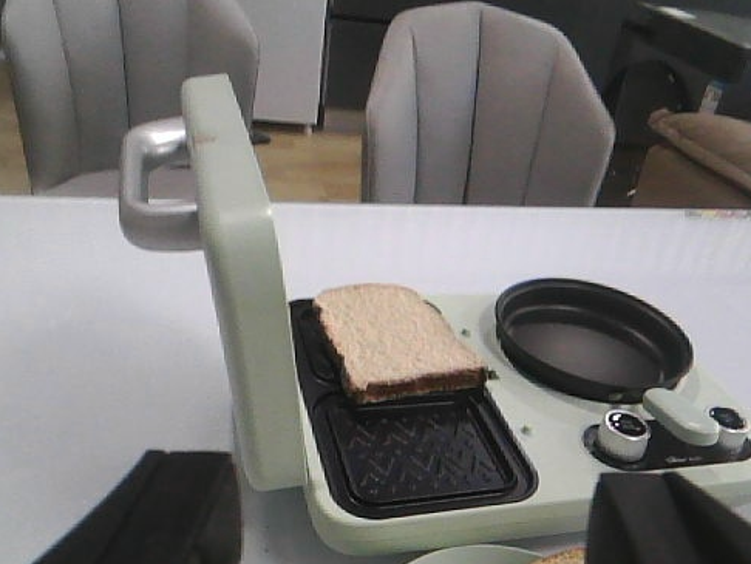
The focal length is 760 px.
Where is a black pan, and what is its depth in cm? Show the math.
Pixel: (587, 339)
Endpoints: (497, 317), (690, 366)
Apparent size = √((690 − 497)² + (366 − 317)²) = 199 px
Physical size ≈ 15.8 cm
Depth = focal length × physical size ÷ apparent size = 760 × 15.8 ÷ 199 = 60.3 cm
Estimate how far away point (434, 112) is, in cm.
141.4
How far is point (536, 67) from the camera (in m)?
1.427
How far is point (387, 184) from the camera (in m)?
1.371
